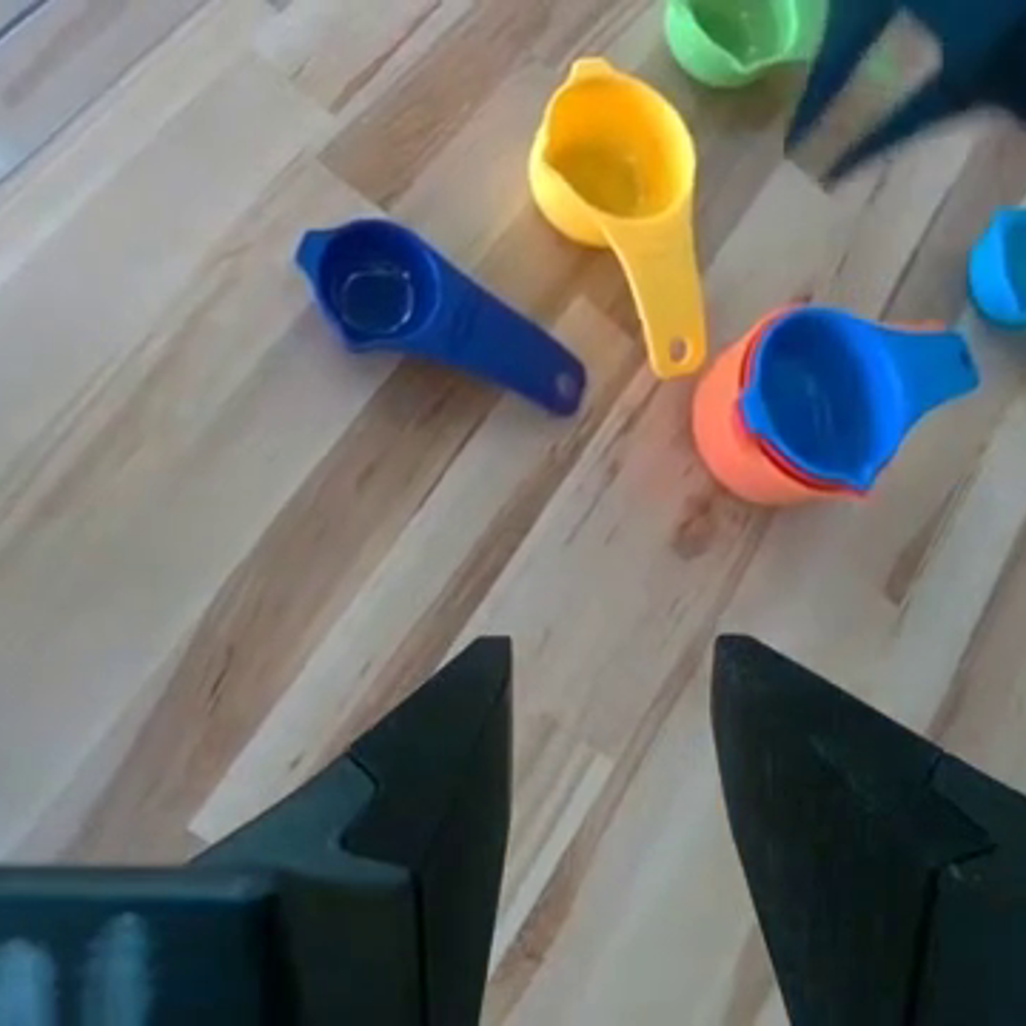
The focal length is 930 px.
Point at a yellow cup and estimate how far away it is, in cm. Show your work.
Pixel: (611, 169)
Endpoints: (553, 223), (690, 214)
Span in pixels = √((690 - 553)² + (223 - 214)²) = 137 px
Physical span ≈ 6.1 cm
Distance = focal length · physical span / span in pixels = 930 · 6.1 / 137 = 41.4 cm
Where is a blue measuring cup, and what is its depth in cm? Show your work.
Pixel: (403, 303)
Endpoints: (305, 234), (517, 393)
Span in pixels = √((517 - 305)² + (393 - 234)²) = 265 px
Physical span ≈ 10.7 cm
Distance = focal length · physical span / span in pixels = 930 · 10.7 / 265 = 37.6 cm
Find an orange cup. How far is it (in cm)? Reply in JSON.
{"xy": [750, 471], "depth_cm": 40.1}
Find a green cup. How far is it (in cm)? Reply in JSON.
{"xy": [719, 58], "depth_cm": 44.7}
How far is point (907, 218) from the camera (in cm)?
50.8
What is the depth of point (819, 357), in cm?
39.4
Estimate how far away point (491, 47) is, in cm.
43.8
